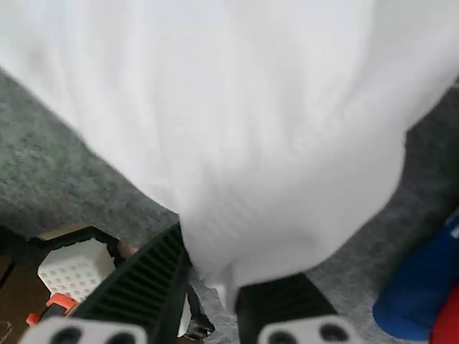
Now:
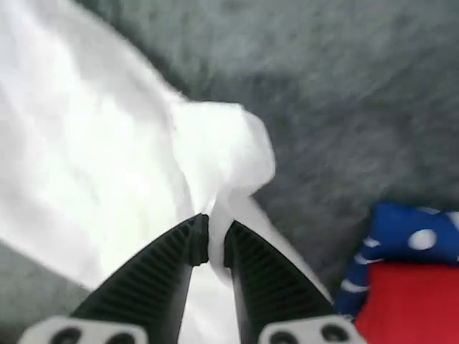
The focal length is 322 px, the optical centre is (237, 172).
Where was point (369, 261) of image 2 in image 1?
out of view
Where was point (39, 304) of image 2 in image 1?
[44, 180]
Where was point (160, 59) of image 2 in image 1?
out of view
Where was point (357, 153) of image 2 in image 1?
out of view
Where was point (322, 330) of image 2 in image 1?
on the gripper
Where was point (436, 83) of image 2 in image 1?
out of view
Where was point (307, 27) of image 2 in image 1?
out of view
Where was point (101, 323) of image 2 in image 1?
on the gripper
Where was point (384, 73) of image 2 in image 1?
out of view
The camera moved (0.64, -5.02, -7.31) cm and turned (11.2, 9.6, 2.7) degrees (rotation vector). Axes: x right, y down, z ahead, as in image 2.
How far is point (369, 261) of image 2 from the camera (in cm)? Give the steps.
Same point in image 1: out of view, so can't triangulate
Depth by eye ~ 17.3 cm
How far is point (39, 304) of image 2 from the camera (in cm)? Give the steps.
Same point in image 1: (44, 180)
Lens distortion: small
Without the rotation = (44, 180) rotated by (-11.2, -9.6, -2.7) degrees = (-44, 262)
Parallax in x = -44 - 39 = -83 px
Pixels from centre = -44 - 237 = -281 px
Depth = (focal length * move right - pixels from centre * move ahead) / parallax = (322 * 0.64 - (-281) * (-7.31)) / (-83) = (206.08 - 2054.11) / (-83) = -1848.03 / (-83) = 22.3 cm
